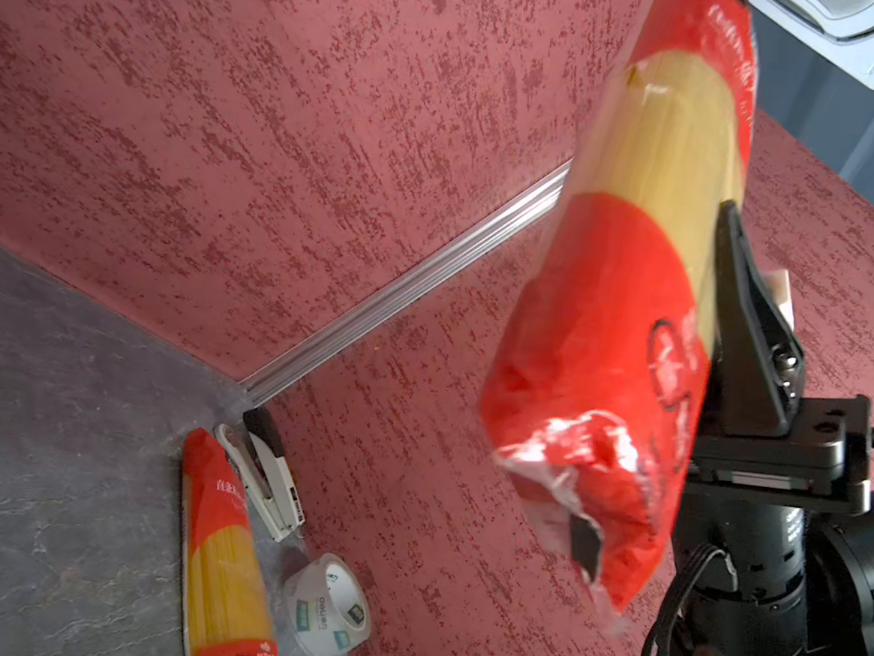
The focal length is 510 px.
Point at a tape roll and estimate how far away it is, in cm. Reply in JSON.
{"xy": [328, 606], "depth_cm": 54.8}
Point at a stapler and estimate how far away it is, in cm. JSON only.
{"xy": [267, 479], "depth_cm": 61.1}
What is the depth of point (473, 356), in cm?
78.8
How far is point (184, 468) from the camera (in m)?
0.503
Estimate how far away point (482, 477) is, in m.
0.726
